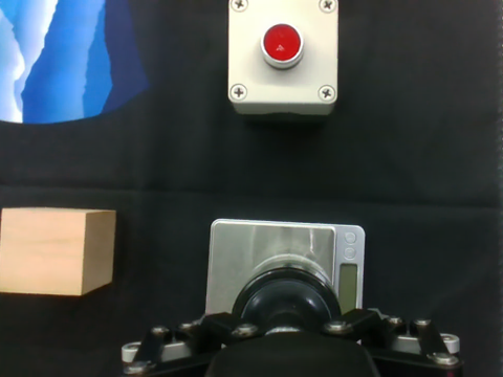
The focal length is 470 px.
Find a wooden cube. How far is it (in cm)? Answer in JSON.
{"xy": [56, 250], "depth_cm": 33.9}
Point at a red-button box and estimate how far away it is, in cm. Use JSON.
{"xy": [282, 57], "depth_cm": 30.9}
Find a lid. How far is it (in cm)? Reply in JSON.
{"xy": [287, 302], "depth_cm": 22.6}
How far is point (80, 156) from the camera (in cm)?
39.9
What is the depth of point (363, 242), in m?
0.392
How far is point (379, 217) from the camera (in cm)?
40.2
